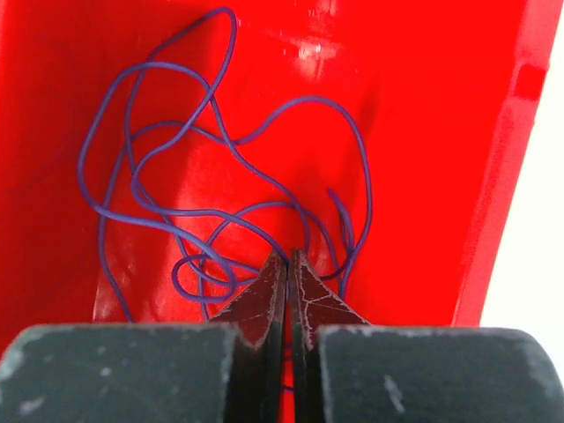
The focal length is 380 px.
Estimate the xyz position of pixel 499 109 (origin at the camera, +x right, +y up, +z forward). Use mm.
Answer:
(62, 29, 106)

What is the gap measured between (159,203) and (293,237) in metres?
0.06

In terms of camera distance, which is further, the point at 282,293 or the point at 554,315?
the point at 554,315

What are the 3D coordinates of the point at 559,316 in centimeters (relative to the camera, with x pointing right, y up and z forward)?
(13.6, -5.2, 18.1)

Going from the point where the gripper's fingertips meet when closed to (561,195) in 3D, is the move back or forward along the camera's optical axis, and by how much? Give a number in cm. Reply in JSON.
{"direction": "forward", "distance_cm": 2.4}

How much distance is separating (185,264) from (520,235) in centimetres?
15.1

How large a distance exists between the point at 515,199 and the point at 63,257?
0.18 m

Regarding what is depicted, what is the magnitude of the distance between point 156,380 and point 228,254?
0.408 ft

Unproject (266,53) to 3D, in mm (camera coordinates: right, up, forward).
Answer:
(-6, 61, 147)

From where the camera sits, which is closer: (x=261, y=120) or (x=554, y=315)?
(x=261, y=120)

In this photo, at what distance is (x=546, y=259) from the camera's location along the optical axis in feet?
0.58

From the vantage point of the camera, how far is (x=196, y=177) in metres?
0.15

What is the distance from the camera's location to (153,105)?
0.14 metres

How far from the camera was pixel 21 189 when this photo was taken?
0.317 feet

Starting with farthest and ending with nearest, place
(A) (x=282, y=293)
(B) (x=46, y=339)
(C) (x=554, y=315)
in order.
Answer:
1. (C) (x=554, y=315)
2. (A) (x=282, y=293)
3. (B) (x=46, y=339)

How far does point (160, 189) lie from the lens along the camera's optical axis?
0.488ft

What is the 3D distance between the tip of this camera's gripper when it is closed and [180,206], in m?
0.05

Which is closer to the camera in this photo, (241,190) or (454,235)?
(454,235)

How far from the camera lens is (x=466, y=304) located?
11.3 cm

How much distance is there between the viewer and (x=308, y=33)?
0.15 meters

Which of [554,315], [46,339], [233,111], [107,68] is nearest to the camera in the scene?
[46,339]

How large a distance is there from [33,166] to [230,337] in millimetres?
90

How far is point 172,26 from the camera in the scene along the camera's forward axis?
140 mm

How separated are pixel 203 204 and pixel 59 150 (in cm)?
5.5

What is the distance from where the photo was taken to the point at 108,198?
143 millimetres

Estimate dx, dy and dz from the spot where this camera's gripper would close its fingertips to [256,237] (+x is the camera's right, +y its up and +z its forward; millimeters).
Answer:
(-13, 7, 7)

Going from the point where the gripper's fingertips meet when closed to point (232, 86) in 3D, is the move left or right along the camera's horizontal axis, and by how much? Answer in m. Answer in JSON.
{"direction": "left", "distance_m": 0.021}
